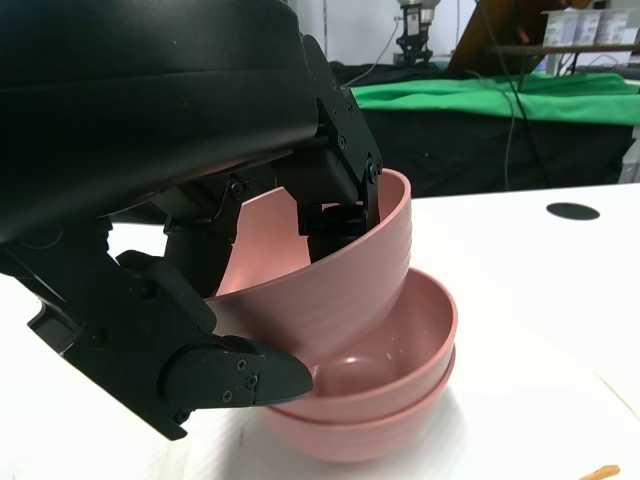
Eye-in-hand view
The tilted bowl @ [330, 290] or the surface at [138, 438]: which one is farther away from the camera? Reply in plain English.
Comparing the tilted bowl @ [330, 290] with the surface at [138, 438], the object at greater depth is the surface at [138, 438].
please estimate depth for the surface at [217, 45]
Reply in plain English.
Seen from the camera, the surface at [217, 45] lies at a depth of 7.6 cm.
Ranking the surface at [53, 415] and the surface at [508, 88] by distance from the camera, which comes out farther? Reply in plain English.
As for the surface at [53, 415] and the surface at [508, 88], the farther away is the surface at [508, 88].
